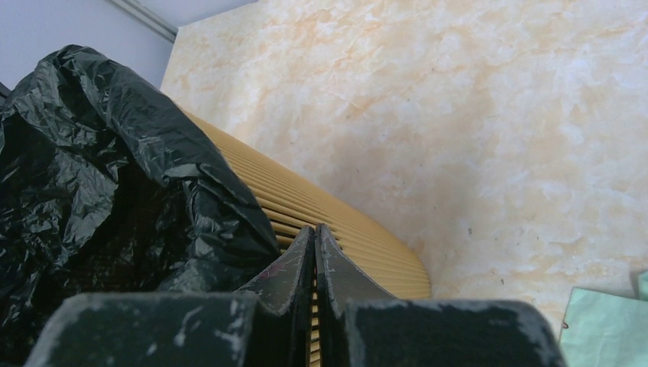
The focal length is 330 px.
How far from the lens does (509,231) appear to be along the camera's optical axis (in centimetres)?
32.6

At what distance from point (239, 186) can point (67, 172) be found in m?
0.171

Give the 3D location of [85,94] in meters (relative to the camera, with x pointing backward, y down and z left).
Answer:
(-0.164, -0.046, 0.119)

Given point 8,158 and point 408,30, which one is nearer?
point 8,158

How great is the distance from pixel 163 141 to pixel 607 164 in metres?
0.362

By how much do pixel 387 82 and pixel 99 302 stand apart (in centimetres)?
45.4

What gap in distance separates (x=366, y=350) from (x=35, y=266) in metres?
0.333

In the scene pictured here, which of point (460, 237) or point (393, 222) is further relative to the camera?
point (393, 222)

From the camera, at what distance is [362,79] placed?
18.57 inches

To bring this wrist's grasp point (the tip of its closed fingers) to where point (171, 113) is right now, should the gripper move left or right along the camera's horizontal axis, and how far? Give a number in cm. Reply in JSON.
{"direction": "left", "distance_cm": 6.1}

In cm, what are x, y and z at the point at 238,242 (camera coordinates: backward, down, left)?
(-12.2, 2.1, 3.2)

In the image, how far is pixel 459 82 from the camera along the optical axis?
0.392 metres

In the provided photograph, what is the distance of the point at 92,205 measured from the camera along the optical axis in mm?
231

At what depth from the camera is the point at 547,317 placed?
0.293 m

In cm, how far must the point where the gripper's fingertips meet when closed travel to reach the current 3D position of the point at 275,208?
3.0

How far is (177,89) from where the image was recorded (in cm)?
74.8

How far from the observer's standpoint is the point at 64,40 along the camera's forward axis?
68.0cm

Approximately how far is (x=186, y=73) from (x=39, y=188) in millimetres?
593

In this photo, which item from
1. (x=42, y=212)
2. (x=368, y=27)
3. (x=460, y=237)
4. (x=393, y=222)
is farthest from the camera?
(x=368, y=27)

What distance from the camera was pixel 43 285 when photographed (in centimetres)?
26.5

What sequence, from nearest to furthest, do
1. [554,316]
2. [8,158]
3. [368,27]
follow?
[8,158] < [554,316] < [368,27]

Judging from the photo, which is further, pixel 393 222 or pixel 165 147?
pixel 393 222

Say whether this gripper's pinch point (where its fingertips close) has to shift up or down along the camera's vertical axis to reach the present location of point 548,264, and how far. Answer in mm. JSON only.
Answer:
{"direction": "down", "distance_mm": 53}

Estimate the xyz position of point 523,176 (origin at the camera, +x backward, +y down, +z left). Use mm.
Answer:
(-332, -10, -201)

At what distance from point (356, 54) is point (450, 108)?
0.176 metres

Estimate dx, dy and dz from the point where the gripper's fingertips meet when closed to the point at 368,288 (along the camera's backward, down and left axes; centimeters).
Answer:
(6.9, 0.5, -1.5)

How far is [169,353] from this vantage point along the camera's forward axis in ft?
0.098
